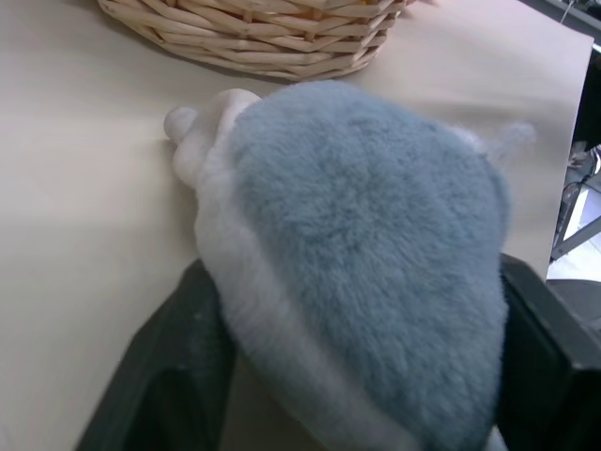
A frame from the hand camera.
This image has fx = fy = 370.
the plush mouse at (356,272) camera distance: 6.0 centimetres.
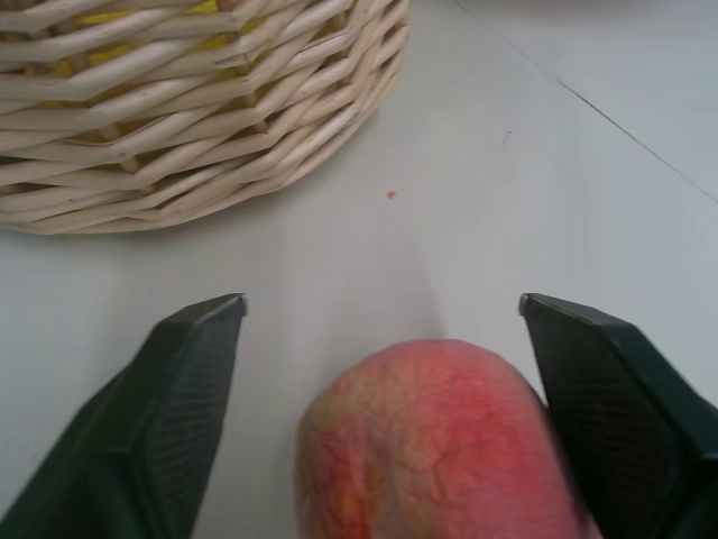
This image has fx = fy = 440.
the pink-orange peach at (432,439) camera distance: 6.9 centimetres.
